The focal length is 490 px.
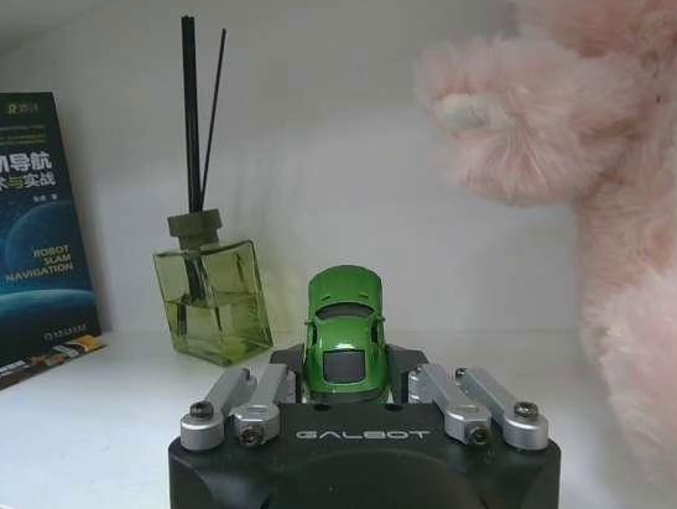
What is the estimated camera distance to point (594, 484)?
0.18 metres

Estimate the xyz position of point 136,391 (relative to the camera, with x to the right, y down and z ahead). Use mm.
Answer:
(-144, 98, 338)

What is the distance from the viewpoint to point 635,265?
15.4 centimetres

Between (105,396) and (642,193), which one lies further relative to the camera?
(105,396)

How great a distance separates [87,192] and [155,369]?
194 mm

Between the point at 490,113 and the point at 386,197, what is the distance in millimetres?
156

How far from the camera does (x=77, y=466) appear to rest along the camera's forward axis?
0.25 m

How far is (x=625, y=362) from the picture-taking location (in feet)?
0.44

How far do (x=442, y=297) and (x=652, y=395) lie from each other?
0.627 ft

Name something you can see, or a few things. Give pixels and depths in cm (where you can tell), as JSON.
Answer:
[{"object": "diffuser bottle", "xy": [211, 302], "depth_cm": 33.1}, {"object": "bear", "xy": [625, 197], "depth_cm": 16.3}, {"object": "car", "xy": [343, 327]}]

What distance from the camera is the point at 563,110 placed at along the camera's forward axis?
0.15m

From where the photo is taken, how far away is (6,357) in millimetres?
429

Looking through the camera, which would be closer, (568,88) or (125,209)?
(568,88)

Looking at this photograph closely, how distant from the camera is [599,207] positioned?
6.58 inches

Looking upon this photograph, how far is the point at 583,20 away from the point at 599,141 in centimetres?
4.6

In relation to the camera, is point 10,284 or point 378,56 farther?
point 10,284

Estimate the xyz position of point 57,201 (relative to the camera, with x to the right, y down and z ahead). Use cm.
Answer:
(-26.6, -5.0, 44.4)

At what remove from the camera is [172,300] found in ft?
1.20
